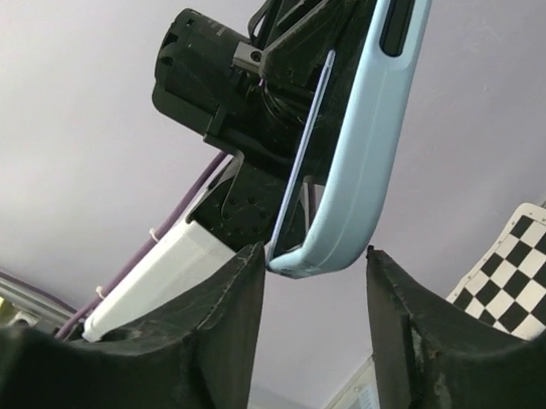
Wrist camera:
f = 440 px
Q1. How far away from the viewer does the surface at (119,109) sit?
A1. 27.2 inches.

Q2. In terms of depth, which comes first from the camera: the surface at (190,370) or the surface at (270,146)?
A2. The surface at (190,370).

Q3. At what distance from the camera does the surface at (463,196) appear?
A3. 27.6 inches.

